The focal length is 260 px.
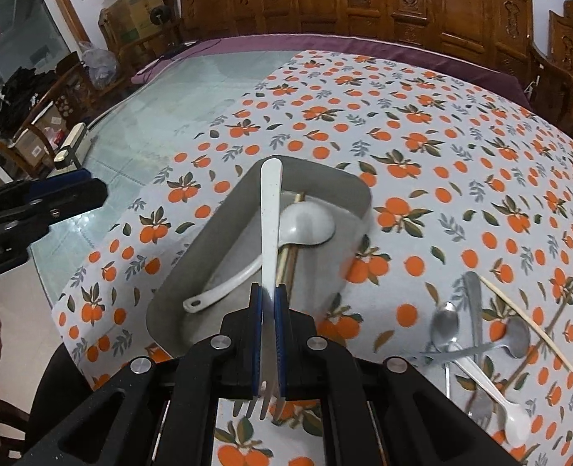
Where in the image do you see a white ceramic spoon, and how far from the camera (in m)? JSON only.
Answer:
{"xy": [307, 223], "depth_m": 0.237}

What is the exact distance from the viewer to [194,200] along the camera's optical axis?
31.4 centimetres

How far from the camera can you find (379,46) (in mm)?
801

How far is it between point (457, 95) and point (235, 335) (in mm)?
555

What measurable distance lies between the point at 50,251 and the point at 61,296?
5.49 inches

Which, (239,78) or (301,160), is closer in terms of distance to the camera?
(301,160)

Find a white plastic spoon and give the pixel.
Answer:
(515, 419)

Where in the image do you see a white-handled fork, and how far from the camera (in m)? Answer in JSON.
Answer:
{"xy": [271, 207], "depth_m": 0.144}

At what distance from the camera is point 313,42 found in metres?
0.895

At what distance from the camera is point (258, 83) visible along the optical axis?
0.480 meters

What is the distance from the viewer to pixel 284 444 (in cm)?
15.6

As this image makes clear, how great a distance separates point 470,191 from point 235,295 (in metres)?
0.299

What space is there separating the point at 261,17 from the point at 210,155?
4.267ft

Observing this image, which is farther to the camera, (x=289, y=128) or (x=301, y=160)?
(x=289, y=128)

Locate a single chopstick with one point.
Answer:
(527,319)

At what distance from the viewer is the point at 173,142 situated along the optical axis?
0.414 meters

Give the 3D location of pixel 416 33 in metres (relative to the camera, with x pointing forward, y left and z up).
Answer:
(0.755, -0.590, 0.861)

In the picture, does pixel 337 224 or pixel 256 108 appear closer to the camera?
pixel 337 224

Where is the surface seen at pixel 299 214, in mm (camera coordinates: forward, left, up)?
(244, -13, 18)

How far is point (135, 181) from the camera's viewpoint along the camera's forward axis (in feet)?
1.229

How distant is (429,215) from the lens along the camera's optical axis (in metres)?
0.249

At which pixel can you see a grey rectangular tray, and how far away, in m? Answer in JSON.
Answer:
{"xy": [194, 248], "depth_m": 0.215}
